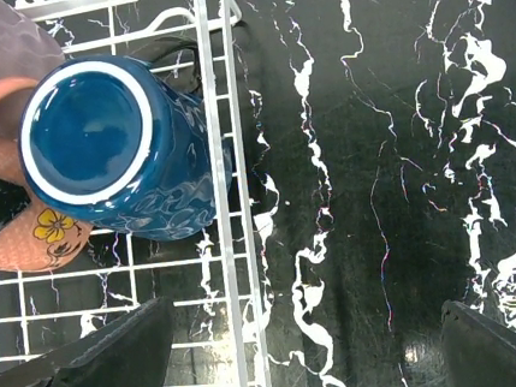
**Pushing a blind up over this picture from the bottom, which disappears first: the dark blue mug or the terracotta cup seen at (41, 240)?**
the terracotta cup

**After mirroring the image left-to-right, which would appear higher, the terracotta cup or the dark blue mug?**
the dark blue mug

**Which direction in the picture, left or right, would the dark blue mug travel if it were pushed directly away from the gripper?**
left

